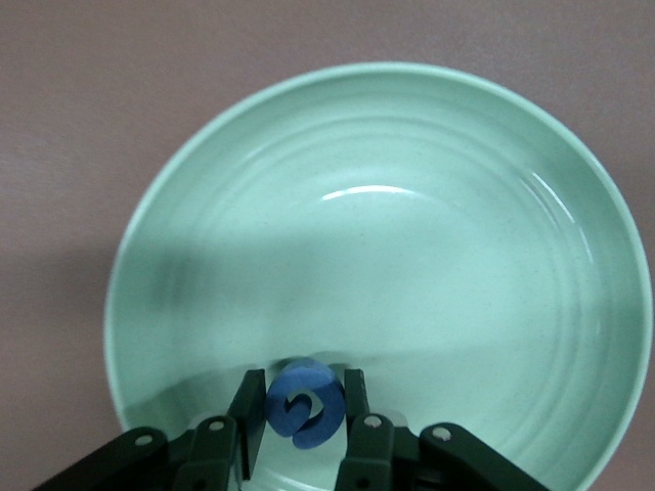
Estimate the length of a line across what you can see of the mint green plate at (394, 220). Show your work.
Real size: about 12.6 cm
Edges: (369, 389), (415, 64)
Size in the image = sqrt((415 - 369)^2 + (389 - 64)^2) = 328 px
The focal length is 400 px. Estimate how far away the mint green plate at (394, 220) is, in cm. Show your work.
Depth = focal length * real size / size in the image = 400 * 12.6 / 328 = 15.4 cm
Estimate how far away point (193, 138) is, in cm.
12.9
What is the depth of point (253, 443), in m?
0.13
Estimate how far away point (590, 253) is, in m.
0.15
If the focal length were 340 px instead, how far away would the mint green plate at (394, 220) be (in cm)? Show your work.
Depth = focal length * real size / size in the image = 340 * 12.6 / 328 = 13.1 cm
